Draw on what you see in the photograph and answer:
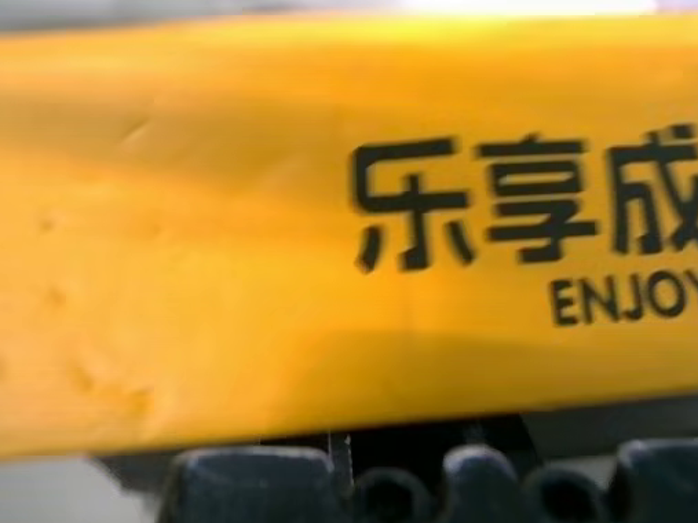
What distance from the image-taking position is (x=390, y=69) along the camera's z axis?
3.42 inches

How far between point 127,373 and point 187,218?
0.99 inches

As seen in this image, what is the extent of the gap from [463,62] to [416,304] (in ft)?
0.131

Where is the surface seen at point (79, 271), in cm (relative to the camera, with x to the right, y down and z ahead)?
(-4.2, 0.2, 8.1)

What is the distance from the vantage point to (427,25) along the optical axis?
0.092 m

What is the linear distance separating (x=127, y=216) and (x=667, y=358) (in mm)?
83

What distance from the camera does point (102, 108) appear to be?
0.088 meters

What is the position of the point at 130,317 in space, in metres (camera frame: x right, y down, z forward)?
(-0.033, 0.008, 0.080)

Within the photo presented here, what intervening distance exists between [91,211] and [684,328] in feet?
0.296

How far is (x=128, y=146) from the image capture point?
8.7 cm

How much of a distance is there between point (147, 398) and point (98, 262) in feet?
0.073

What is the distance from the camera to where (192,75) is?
8.8 centimetres

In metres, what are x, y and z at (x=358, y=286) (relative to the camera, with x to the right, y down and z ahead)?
(0.001, 0.004, 0.079)

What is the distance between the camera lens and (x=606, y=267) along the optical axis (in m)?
0.076

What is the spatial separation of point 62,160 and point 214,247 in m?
0.031

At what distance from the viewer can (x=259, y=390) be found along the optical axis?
78 millimetres

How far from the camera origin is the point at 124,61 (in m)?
0.090

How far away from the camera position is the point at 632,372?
7.9 centimetres
